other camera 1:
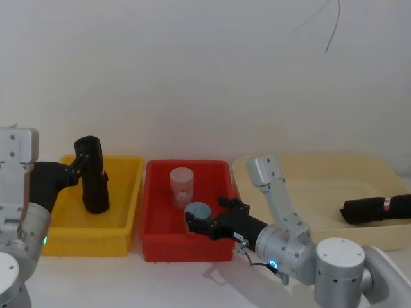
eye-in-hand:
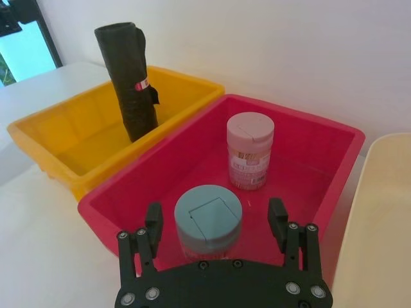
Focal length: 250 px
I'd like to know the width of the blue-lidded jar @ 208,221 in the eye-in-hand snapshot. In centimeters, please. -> 4.6 centimeters
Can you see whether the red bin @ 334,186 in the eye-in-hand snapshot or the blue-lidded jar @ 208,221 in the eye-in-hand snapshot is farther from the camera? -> The red bin
